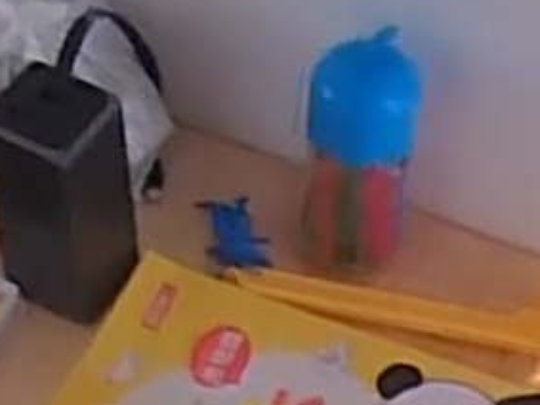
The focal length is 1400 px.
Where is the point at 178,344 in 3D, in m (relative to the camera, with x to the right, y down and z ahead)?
(-0.045, 0.069, 0.683)

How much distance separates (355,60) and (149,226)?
0.543ft

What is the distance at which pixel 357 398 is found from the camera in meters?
0.67

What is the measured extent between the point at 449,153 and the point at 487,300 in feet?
0.26

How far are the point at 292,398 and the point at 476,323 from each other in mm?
100

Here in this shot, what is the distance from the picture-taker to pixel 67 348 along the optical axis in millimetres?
698

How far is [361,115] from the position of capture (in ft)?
2.08

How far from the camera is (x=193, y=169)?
2.492 feet

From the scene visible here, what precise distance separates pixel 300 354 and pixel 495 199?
0.13 m

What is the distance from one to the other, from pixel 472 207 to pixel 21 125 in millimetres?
244

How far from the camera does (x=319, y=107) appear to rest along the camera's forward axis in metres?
0.64

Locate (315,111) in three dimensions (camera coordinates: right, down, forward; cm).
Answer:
(2.1, -4.2, 64.4)

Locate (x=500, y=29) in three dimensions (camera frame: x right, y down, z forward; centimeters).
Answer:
(10.9, -8.1, 66.0)

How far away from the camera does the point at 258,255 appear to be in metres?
0.72

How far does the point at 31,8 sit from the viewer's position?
0.69m

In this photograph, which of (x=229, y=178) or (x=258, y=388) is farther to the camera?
(x=229, y=178)

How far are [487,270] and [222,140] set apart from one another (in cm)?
15.9

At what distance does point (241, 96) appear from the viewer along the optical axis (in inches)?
29.57

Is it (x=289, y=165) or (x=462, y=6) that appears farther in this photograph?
(x=289, y=165)

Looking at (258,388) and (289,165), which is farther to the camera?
(289,165)

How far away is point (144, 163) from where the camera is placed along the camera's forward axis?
0.72m
